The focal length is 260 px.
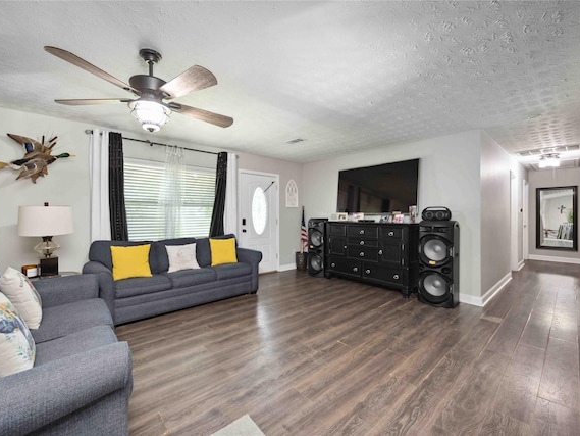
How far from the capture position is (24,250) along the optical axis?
9.82 ft

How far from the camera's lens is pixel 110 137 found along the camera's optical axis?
351cm

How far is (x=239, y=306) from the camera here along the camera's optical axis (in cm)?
349

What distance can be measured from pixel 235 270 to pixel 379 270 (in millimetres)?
2323

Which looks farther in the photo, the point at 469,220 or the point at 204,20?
the point at 469,220

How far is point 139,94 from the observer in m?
1.95

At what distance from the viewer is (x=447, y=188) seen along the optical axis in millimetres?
4017

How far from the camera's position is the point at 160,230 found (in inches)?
160

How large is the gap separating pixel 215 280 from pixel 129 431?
216 cm

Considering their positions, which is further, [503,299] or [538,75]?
[503,299]

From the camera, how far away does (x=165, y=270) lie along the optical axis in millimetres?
3615

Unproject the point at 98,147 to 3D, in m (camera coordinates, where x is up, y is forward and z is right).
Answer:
(0.95, 3.41, -2.60)

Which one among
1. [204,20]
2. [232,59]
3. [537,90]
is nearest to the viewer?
[204,20]

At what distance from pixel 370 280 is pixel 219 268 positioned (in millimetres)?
2501

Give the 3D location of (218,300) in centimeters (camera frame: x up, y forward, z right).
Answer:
(-119, 370, -103)

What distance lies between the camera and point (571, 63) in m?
2.10

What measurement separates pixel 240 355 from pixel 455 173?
381 centimetres

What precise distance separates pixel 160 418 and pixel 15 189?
10.5ft

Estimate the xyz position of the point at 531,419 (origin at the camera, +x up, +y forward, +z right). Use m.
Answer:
(-1.24, 1.66, 1.49)

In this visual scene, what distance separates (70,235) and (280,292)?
119 inches

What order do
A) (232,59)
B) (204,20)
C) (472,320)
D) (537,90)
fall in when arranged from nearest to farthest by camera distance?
(204,20) < (232,59) < (537,90) < (472,320)

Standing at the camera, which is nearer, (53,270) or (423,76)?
(423,76)

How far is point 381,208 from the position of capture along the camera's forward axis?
4725mm
